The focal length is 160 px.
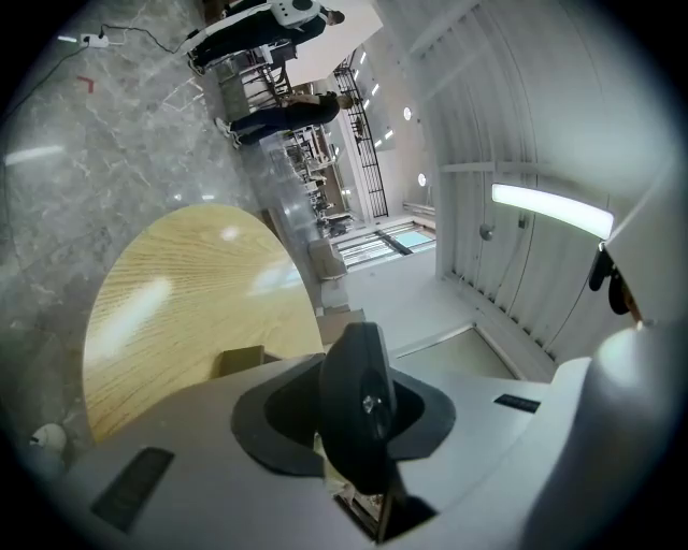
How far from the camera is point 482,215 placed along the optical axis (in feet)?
5.57

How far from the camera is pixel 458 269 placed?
8.422 feet

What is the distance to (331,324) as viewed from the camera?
2.65 metres

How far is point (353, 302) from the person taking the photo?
3.04 metres

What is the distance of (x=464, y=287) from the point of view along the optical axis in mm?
2369

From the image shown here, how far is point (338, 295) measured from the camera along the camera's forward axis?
124.55 inches

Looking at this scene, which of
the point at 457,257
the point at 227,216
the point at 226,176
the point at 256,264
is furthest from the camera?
the point at 457,257

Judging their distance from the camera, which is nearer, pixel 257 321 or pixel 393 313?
pixel 257 321

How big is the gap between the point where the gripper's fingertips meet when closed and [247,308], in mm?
191

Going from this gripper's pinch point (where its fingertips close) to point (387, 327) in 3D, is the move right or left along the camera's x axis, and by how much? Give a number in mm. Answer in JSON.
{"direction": "right", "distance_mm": 698}

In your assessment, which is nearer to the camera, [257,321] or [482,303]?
[257,321]

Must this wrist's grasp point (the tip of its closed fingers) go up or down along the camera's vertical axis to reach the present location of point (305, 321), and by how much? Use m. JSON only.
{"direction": "down", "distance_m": 0.091}

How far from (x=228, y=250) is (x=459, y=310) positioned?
9.362ft

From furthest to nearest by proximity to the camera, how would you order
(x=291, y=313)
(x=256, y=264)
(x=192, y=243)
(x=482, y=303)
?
(x=482, y=303) → (x=291, y=313) → (x=256, y=264) → (x=192, y=243)

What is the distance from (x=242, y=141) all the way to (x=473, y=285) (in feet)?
13.00

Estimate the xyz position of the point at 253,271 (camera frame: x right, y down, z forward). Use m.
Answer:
(-0.157, -0.009, 0.269)

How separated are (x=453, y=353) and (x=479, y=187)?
7.399 ft

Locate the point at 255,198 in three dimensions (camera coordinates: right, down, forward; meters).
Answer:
(-1.148, -1.042, 1.902)

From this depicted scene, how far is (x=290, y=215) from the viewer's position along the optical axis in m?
2.58

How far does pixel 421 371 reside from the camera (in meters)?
1.87

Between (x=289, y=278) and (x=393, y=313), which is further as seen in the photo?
(x=393, y=313)

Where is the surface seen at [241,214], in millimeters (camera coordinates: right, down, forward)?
(-182, -113, 259)

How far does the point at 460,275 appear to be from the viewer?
2554 mm

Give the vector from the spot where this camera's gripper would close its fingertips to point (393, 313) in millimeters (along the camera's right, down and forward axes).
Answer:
(855, 558, 2471)

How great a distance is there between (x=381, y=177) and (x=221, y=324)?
5.91 m

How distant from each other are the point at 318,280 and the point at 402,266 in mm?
1877

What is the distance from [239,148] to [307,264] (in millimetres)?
2107
